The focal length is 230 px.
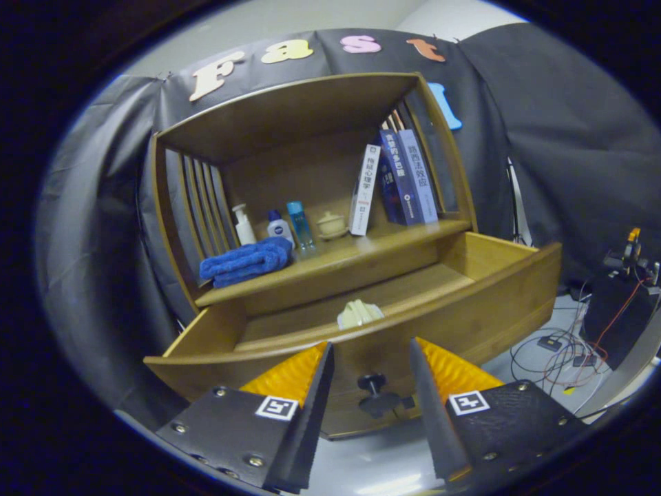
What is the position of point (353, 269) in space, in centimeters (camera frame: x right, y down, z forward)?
(4.7, 5.2, 46.6)

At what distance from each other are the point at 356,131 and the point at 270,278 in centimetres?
58.4

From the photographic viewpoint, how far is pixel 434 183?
0.437 meters

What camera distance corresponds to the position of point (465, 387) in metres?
0.065

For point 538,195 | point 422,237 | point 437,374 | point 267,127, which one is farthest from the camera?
point 538,195

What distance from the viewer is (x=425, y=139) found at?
418 millimetres

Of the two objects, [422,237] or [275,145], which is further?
[275,145]

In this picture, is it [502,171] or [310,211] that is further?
[502,171]

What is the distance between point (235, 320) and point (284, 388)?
0.399 meters

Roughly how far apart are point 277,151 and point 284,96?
0.307 meters

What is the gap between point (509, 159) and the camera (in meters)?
0.773

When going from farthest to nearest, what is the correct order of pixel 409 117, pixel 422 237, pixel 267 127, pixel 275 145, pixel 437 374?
pixel 275 145, pixel 267 127, pixel 409 117, pixel 422 237, pixel 437 374

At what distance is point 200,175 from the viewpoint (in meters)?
0.494

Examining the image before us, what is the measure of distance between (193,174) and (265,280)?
1.211 ft

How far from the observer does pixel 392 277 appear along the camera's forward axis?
1.577 feet

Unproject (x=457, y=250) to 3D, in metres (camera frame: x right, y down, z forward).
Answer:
(0.244, 0.004, 0.388)

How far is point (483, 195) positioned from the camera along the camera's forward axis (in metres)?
0.764

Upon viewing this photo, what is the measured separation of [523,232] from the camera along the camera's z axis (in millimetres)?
897

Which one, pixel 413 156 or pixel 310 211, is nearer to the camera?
pixel 413 156

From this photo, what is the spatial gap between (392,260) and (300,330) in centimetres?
24.8

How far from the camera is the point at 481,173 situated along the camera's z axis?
737mm

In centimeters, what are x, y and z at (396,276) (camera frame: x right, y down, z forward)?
(14.5, 7.2, 47.7)

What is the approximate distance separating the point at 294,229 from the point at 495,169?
90.2 cm
